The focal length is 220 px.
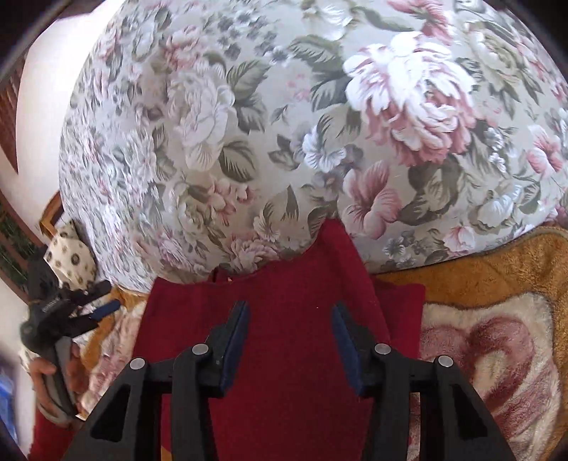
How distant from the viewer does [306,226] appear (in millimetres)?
214

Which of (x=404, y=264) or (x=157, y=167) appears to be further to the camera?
(x=157, y=167)

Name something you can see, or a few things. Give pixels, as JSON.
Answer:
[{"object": "spotted cushion", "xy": [67, 252]}, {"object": "sweater", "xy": [284, 319]}]

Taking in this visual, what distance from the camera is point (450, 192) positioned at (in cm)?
14.1

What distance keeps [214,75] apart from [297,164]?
0.143 m

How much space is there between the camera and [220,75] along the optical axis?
169 mm

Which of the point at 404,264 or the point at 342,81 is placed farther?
the point at 404,264

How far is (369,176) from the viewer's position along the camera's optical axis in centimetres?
16.7

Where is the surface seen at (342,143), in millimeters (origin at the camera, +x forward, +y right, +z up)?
(165, 48, 91)

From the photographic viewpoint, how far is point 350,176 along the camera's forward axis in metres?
0.174

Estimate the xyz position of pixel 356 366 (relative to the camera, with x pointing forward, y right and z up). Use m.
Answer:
(0.072, 0.027, -0.044)

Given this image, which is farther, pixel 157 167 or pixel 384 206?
pixel 157 167

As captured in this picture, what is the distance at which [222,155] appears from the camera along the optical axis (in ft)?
0.706

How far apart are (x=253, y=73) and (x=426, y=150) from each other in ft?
0.572

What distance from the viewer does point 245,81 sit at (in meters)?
0.167

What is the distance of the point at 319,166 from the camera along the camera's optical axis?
181 millimetres

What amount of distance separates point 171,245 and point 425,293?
1.132ft

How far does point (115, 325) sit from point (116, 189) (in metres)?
0.419
